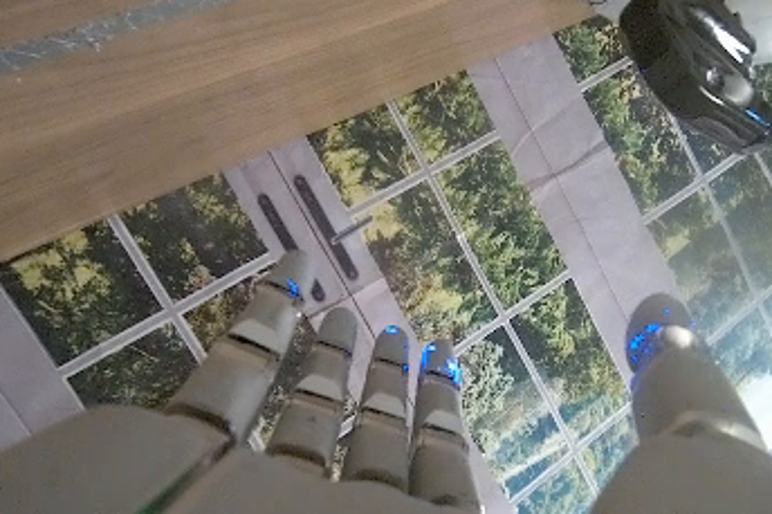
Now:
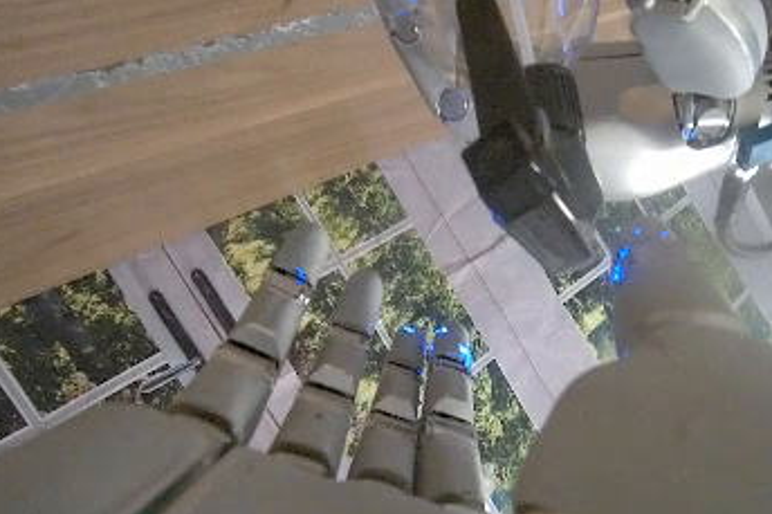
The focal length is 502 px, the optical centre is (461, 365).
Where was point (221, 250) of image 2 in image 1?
[319, 157]
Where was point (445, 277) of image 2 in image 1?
[528, 192]
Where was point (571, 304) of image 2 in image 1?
[654, 226]
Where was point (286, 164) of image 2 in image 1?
[381, 72]
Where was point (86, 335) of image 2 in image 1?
[207, 232]
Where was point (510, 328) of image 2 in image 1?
[589, 248]
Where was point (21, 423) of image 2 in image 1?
[158, 307]
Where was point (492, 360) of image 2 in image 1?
[569, 279]
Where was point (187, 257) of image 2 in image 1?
[290, 163]
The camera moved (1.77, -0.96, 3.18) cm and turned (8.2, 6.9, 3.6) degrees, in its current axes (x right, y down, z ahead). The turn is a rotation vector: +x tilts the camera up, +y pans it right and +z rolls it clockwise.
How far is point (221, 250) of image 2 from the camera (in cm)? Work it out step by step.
In image 1: (319, 157)
Lens distortion: small, but non-square pixels can throw off triangulation
Estimated depth ≈ 54.9 cm
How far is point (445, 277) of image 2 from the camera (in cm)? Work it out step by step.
In image 1: (528, 192)
Lens distortion: small, but non-square pixels can throw off triangulation
Estimated depth ≈ 66.8 cm
